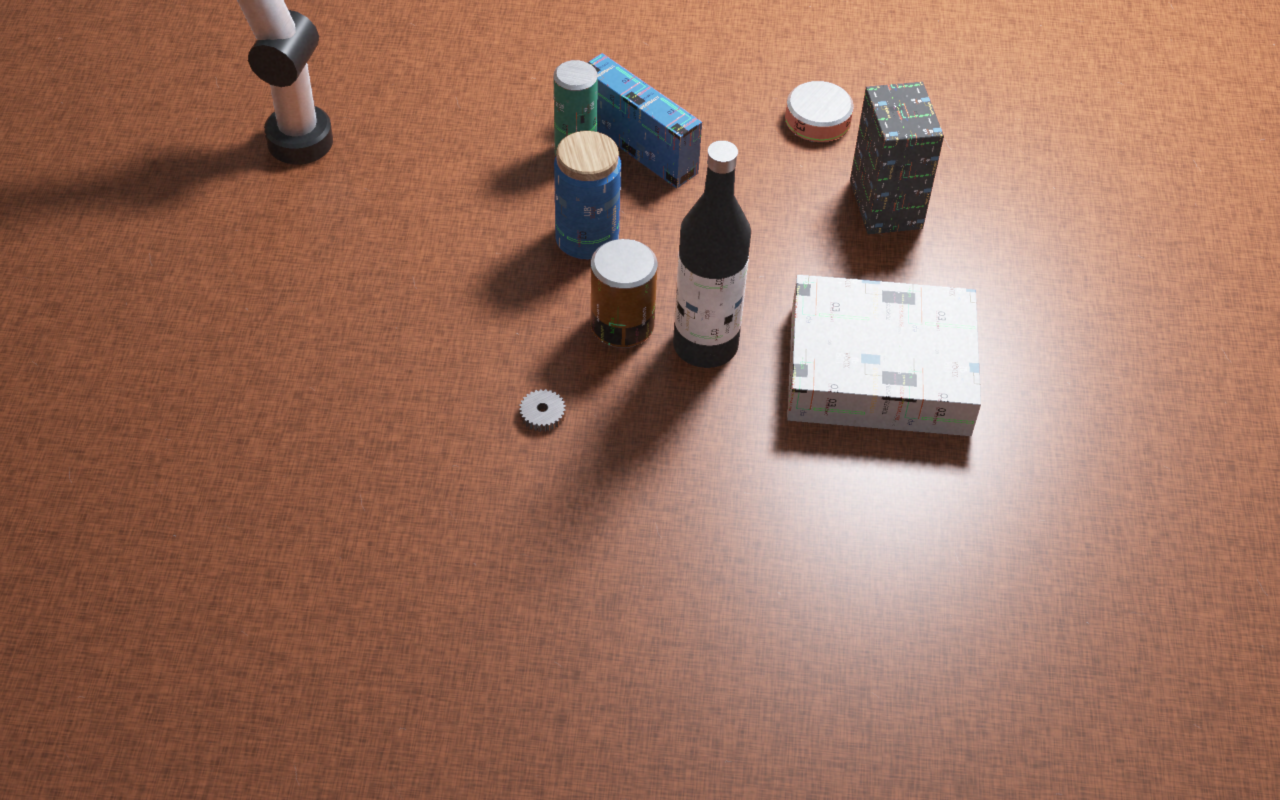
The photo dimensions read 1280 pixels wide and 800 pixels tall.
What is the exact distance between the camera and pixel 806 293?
1933 mm

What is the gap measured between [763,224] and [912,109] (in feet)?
0.751

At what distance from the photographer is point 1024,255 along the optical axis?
2.058 meters

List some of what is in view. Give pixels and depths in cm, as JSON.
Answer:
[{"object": "jar", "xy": [586, 193], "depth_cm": 194.1}]

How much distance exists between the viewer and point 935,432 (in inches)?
74.21

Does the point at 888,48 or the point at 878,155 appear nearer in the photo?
the point at 878,155

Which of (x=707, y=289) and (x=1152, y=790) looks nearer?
(x=1152, y=790)

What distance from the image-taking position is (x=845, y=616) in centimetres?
173.8

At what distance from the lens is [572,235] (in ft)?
6.563

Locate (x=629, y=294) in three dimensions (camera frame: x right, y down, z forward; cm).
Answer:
(-1.2, -11.6, 187.5)

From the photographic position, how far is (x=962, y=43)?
7.543 feet

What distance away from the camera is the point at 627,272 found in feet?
6.151

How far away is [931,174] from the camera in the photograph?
2.007 meters

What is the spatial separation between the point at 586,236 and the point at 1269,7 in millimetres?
1069

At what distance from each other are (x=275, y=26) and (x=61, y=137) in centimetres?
36.2

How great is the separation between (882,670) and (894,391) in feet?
1.044

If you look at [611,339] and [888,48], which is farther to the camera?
[888,48]

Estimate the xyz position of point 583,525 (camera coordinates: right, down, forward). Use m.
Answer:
(-0.060, 0.133, 1.798)
